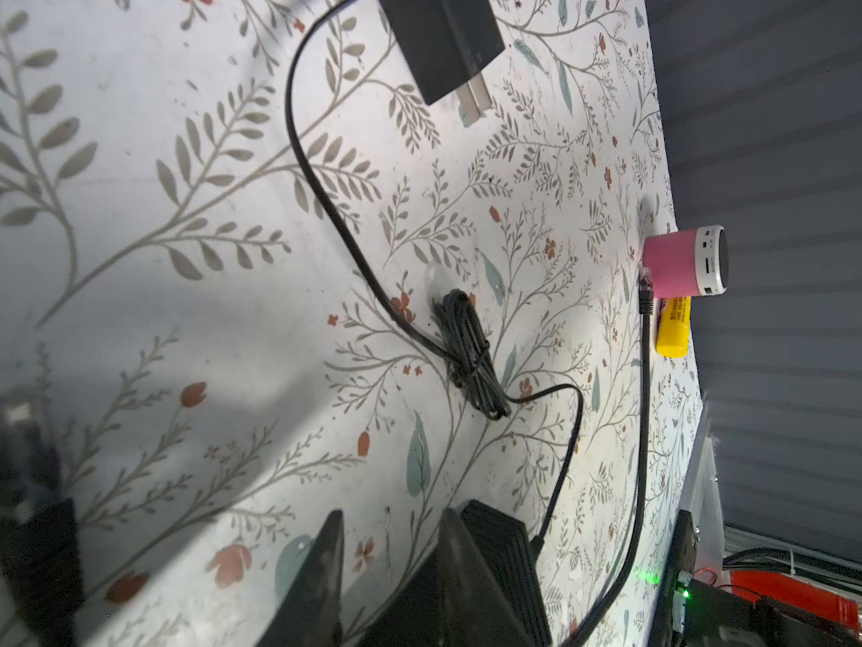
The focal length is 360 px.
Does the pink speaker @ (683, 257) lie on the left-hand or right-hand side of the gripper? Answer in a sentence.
To bring the tool in line with the pink speaker @ (683, 257), nudge it right.

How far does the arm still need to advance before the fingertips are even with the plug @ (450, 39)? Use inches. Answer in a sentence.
The forward offset of the plug @ (450, 39) from the gripper's fingertips along the approach axis is 4.4 inches.

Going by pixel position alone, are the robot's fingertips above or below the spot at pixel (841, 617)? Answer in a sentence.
In the photo, the robot's fingertips are above the spot at pixel (841, 617).

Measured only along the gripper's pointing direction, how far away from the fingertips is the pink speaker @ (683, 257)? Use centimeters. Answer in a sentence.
The approach-axis offset between the TCP and the pink speaker @ (683, 257) is 26.7 centimeters.

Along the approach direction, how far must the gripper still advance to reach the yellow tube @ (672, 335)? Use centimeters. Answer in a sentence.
The approach-axis offset between the TCP and the yellow tube @ (672, 335) is 26.7 centimeters.

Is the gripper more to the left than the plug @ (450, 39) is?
yes

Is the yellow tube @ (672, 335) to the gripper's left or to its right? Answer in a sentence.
The side of the gripper that the yellow tube @ (672, 335) is on is the right.

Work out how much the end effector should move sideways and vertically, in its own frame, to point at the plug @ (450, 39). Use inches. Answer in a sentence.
The sideways and vertical offset from the gripper's axis to the plug @ (450, 39) is 1.0 inches right and 4.6 inches up.

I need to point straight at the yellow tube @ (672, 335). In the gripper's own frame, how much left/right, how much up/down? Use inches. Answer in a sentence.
To center the yellow tube @ (672, 335) on the tool axis, the gripper moves 11.7 inches right and 3.6 inches down.

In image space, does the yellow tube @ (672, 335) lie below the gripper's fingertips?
No.

